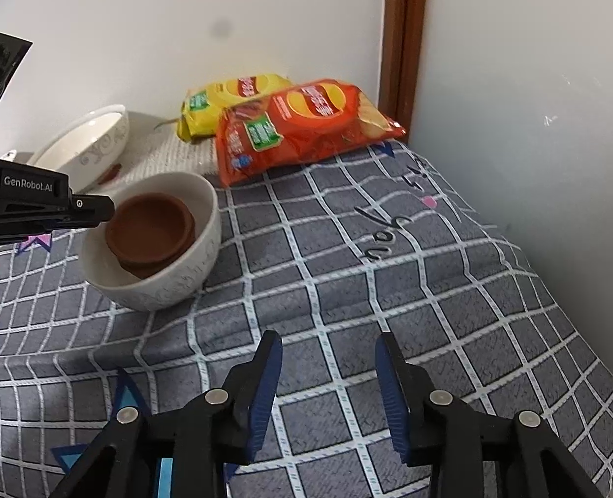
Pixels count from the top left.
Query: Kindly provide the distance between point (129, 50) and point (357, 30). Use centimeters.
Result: 38.3 centimeters
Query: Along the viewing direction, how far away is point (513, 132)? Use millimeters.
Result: 295 millimeters
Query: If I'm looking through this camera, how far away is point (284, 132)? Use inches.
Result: 11.3 inches
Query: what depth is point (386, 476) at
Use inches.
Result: 5.3 inches
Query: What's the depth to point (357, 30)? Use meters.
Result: 0.423 meters
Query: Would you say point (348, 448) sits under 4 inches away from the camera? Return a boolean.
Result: False
